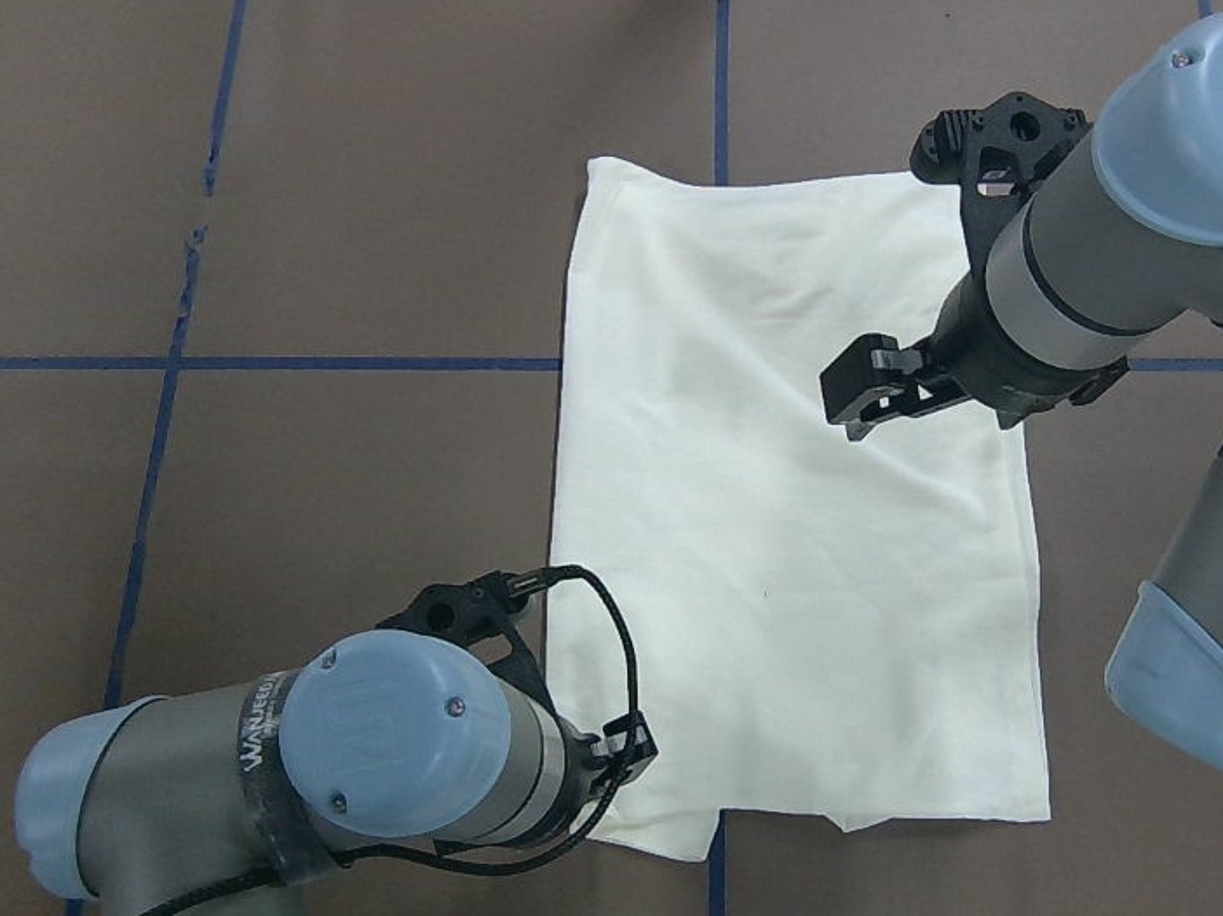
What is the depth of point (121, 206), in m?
0.939
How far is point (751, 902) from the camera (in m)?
0.765
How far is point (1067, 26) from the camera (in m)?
1.021
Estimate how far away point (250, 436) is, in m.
0.876
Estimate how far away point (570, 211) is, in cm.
94.0
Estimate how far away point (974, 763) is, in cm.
78.9
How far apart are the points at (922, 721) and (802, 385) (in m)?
0.257
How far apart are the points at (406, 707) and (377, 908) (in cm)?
37.2
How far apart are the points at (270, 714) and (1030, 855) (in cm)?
49.8
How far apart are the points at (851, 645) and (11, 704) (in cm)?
55.5
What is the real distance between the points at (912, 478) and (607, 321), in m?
0.250
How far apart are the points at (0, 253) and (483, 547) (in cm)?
45.2
